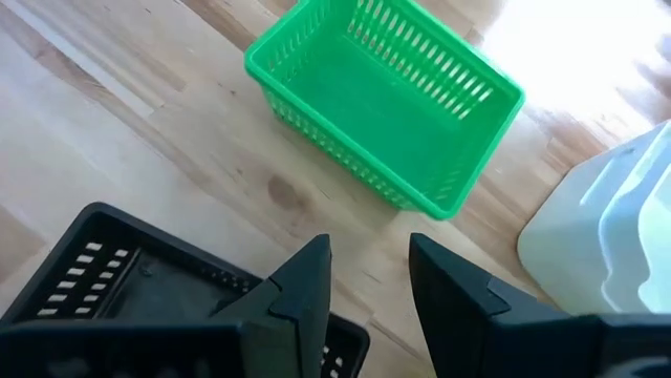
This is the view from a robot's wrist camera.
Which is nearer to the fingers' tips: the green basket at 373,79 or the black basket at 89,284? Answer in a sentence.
Considering the green basket at 373,79 and the black basket at 89,284, the one nearest the gripper tips turns out to be the black basket.
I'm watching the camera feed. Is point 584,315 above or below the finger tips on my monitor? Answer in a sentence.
In the frame, point 584,315 is below the finger tips.
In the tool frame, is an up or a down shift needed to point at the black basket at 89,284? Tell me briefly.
Move the gripper down.
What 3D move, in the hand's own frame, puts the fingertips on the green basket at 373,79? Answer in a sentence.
It's 1.6 cm to the right, 4.3 cm up and 20.0 cm forward.
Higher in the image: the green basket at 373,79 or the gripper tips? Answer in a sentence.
In the image, the green basket at 373,79 appears higher than the gripper tips.
